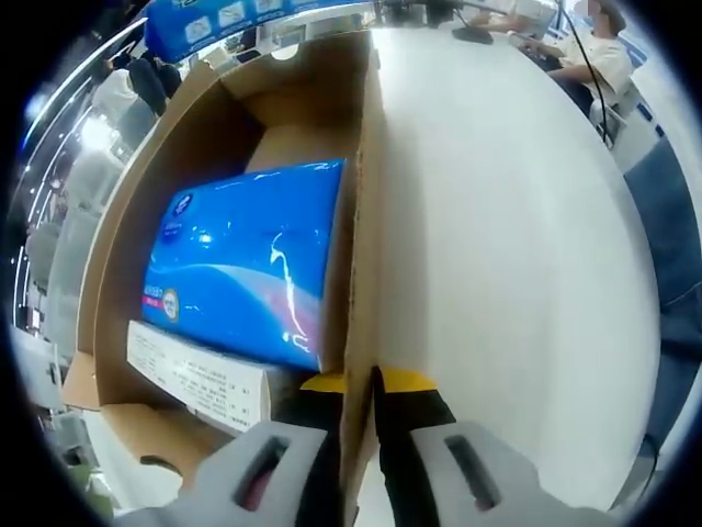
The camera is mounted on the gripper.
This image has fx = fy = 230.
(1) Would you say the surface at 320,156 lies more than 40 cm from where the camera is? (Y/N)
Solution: N
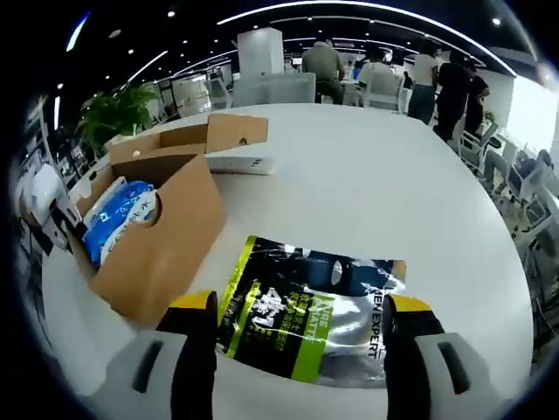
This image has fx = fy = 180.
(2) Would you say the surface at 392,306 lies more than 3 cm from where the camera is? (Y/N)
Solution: Y
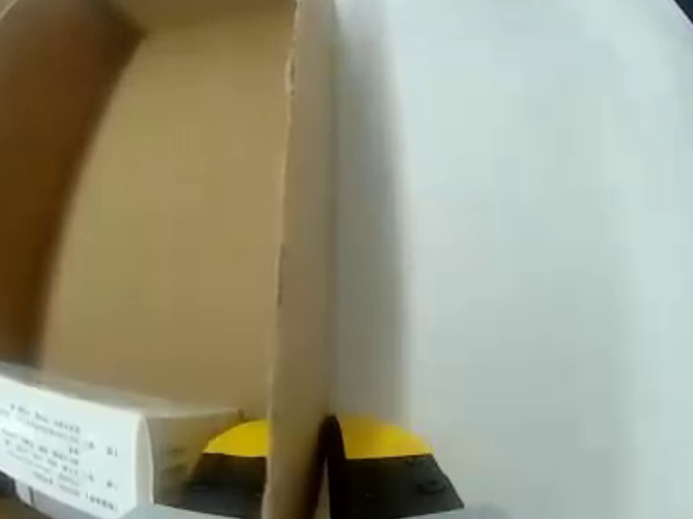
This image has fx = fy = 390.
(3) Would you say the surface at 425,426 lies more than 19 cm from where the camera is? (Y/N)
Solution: N
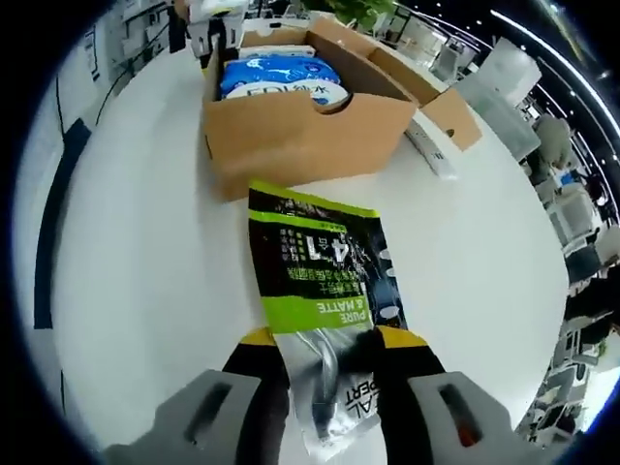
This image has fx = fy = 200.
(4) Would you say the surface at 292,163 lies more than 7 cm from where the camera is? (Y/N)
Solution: Y
